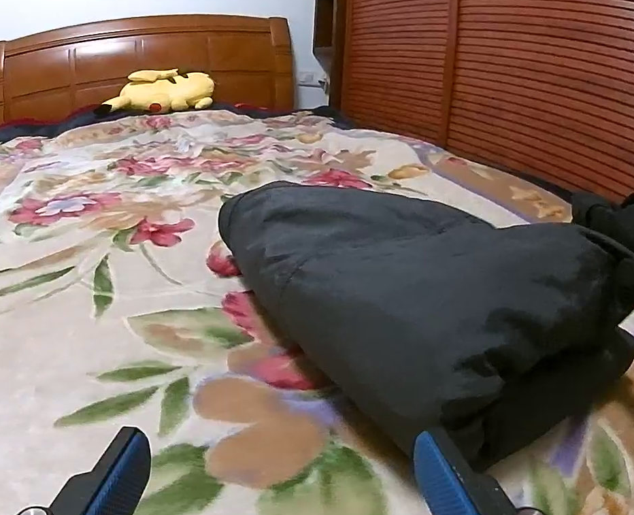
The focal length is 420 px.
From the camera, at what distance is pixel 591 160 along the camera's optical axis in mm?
770

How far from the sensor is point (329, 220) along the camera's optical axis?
1.122 feet

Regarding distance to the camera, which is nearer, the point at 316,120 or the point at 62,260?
the point at 62,260

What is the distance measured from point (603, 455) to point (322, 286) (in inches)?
9.35

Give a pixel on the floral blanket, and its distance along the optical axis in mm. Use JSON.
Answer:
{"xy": [34, 307], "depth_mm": 346}

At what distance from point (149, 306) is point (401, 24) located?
4.428 ft

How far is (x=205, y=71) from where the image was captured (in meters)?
1.72

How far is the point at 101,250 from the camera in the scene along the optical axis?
1.569 ft

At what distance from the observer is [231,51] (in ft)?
5.78

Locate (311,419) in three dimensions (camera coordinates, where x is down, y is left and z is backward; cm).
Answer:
(10.2, 0.2, -25.2)

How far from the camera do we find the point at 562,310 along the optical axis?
0.665ft

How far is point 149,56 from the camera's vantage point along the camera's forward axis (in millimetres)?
1595

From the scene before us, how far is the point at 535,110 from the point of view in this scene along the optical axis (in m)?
0.89

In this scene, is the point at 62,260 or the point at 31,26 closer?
the point at 62,260

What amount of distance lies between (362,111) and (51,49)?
1.35 metres

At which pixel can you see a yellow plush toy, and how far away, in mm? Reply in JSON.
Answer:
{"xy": [163, 92], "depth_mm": 1505}

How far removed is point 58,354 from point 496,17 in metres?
1.19

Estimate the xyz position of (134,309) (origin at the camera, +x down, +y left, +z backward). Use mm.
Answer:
(45, 167, -359)

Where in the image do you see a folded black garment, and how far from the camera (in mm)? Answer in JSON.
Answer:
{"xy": [428, 307], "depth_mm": 222}

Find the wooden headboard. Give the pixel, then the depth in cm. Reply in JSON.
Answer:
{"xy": [136, 55], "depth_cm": 156.8}

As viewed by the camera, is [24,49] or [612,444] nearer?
[612,444]
